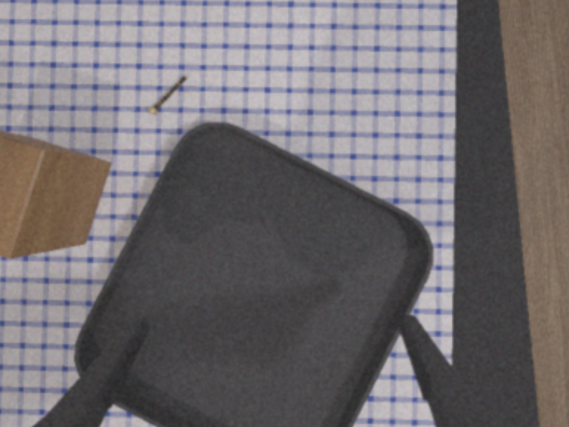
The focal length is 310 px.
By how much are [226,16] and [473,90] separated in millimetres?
145

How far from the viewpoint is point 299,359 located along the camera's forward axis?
0.573ft

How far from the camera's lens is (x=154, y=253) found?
179mm

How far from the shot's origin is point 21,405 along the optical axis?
0.19 metres

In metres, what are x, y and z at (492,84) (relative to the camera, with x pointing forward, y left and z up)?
(0.165, -0.117, 0.072)

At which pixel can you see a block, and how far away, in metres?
[11, 191], 0.138 metres

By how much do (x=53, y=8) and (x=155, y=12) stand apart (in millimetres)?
58

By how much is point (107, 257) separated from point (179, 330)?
57mm

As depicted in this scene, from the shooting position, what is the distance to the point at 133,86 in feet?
0.59

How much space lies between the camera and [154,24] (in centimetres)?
17.7

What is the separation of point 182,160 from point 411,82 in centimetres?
13.4

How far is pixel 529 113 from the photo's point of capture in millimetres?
863

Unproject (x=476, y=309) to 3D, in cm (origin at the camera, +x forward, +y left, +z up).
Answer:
(17.1, -10.7, -5.3)

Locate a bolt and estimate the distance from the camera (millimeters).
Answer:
(166, 96), 174 millimeters

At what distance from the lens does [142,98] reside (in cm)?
17.9

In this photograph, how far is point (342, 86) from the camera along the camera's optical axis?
0.17 m

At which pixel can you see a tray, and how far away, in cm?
(257, 303), 17.5 cm
